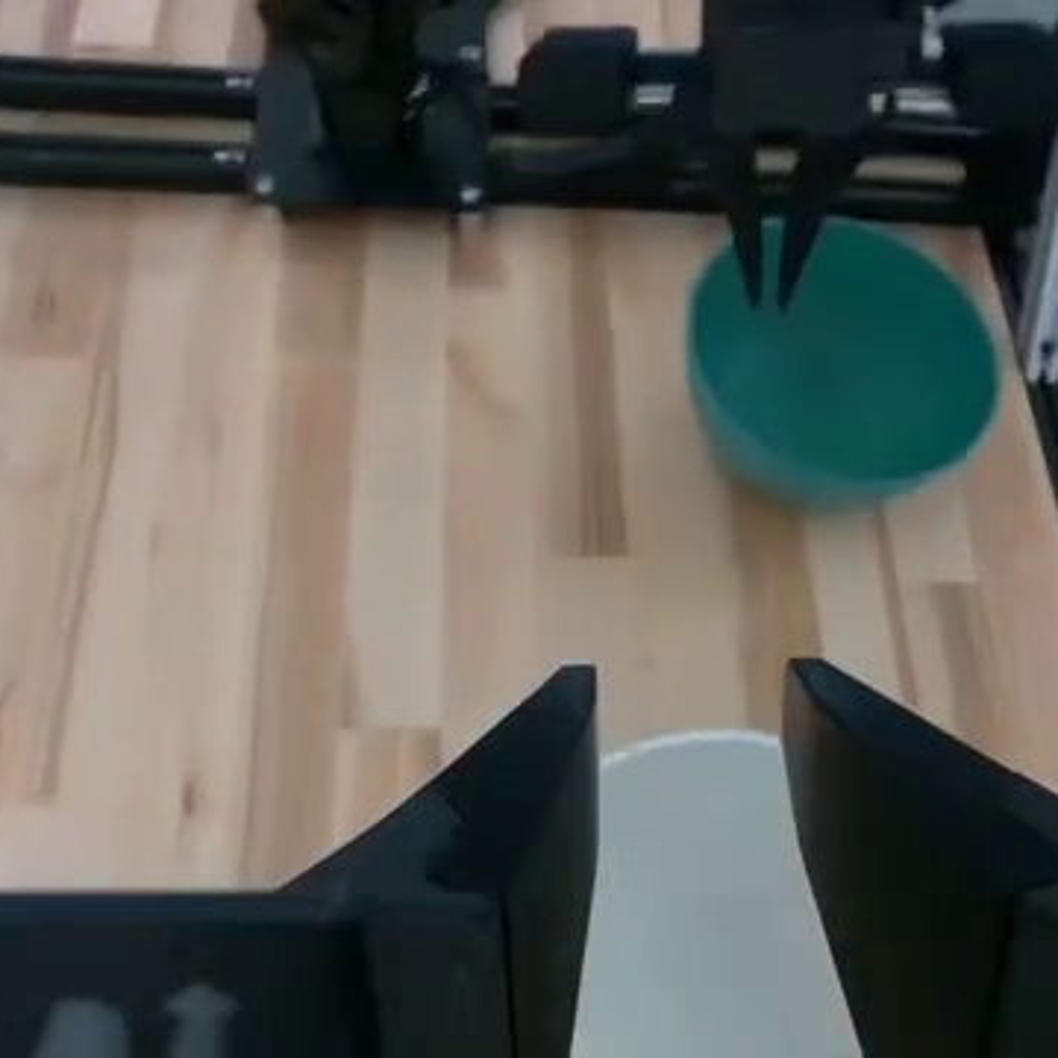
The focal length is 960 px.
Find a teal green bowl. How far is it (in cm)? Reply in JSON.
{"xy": [847, 383], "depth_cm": 49.9}
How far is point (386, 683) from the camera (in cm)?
42.1
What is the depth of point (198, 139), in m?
0.523
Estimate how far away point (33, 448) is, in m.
0.446
